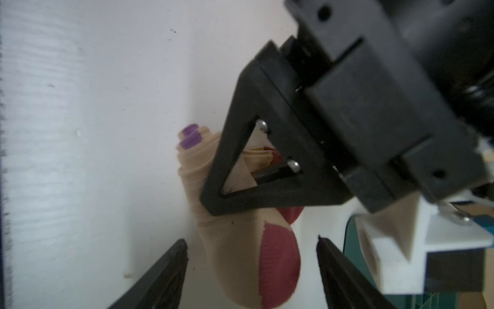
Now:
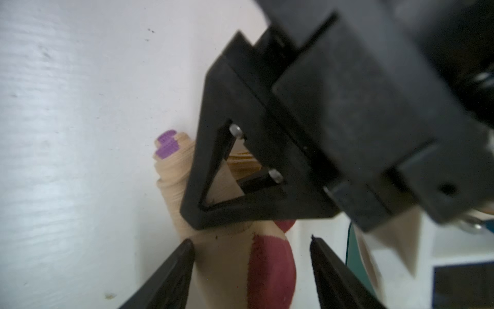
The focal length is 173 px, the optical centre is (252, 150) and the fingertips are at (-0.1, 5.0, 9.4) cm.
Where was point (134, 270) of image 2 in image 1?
[150, 253]
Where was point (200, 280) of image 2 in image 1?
[215, 262]
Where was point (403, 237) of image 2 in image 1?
[402, 223]
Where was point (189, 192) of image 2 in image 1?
[210, 181]
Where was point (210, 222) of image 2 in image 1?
[228, 208]
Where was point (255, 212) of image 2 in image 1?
[272, 199]
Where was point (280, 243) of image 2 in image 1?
[287, 232]
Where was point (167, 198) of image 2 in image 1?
[187, 185]
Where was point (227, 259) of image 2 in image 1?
[241, 244]
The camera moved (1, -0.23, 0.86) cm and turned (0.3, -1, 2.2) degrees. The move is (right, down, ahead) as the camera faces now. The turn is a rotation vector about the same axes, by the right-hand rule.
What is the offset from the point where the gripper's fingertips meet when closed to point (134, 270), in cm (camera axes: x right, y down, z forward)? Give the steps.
Match in image 1: (150, 253)
Lens distortion: small
Corrected for the turn = (150, 253) rotated by (-0.3, 1, -2.2) degrees = (158, 257)
Shift in x = 158 - 134 = 24 px
Pixels from centre = 158 - 252 = -94 px
Depth = (focal length × move right - pixels from centre × move ahead) / shift = (173 × 1 - (-94) × 0.86) / 24 = (173 - (-80.84)) / 24 = 253.84 / 24 = 10.6 cm
Right of the camera ≈ -7.3 cm
Down from the camera ≈ 6.9 cm
Offset = (right, down, depth) - fingertips = (-7.3, 6.9, 10.6) - (-0.1, 5.0, 9.4) = (-7.2, 1.9, 1.2) cm
Is that point where the fingertips would close? no
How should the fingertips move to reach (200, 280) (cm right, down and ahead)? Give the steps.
Match in image 1: (215, 262)
Lens distortion: small
Corrected for the turn = (215, 262) rotated by (-0.3, 1, -2.2) degrees = (222, 264)
Shift in x = 222 - 200 = 22 px
Pixels from centre = 222 - 252 = -30 px
Depth = (focal length × move right - pixels from centre × move ahead) / shift = (173 × 1 - (-30) × 0.86) / 22 = (173 - (-25.8)) / 22 = 198.8 / 22 = 9.0 cm
Right of the camera ≈ -2.7 cm
Down from the camera ≈ 6.4 cm
Offset = (right, down, depth) - fingertips = (-2.7, 6.4, 9.0) - (-0.1, 5.0, 9.4) = (-2.6, 1.4, -0.4) cm
Is that point where the fingertips would close? maybe
